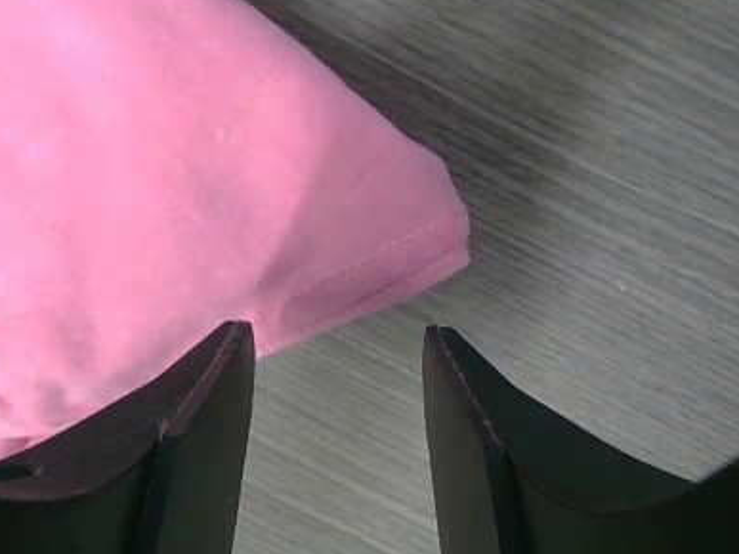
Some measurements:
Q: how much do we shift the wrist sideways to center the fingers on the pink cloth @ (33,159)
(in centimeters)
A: Left by 6.6 cm.
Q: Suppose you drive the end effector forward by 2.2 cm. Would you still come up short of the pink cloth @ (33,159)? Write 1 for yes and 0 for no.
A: 1
